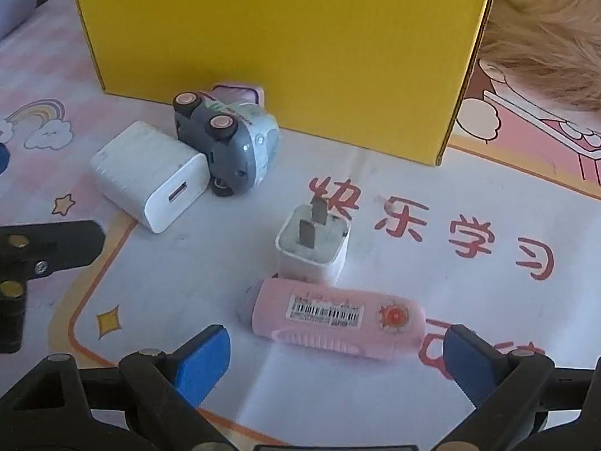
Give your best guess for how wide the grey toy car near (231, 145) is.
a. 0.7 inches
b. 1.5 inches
b

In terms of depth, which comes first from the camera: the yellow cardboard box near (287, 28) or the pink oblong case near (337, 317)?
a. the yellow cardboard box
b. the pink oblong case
b

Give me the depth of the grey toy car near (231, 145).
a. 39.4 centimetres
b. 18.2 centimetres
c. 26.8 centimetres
b

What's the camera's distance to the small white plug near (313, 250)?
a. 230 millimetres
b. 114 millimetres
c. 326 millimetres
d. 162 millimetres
d

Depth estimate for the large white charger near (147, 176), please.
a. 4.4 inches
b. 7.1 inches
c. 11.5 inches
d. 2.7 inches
b

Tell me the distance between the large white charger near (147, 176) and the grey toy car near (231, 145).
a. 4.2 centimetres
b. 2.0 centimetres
a

